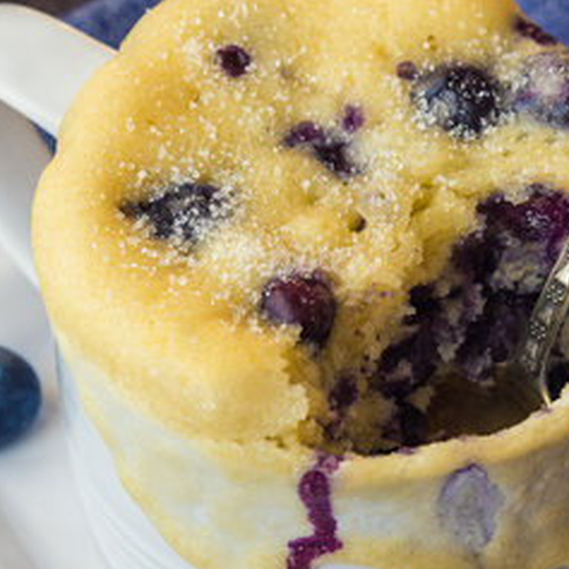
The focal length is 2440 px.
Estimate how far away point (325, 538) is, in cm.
31.8
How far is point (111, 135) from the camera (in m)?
0.337
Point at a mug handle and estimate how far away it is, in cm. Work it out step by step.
Pixel: (3, 109)
Opposite edges: (1, 246), (18, 6)
Size in pixels = √((18 − 1)² + (246 − 6)²) = 241 px
Actual size ≈ 3.5 cm
Depth = focal length × actual size ÷ size in pixels = 2440 × 3.5 ÷ 241 = 35.4 cm
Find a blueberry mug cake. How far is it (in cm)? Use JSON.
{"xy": [356, 284], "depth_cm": 32.7}
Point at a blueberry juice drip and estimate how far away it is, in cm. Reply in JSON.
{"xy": [310, 543], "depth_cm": 31.9}
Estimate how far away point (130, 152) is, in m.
0.336
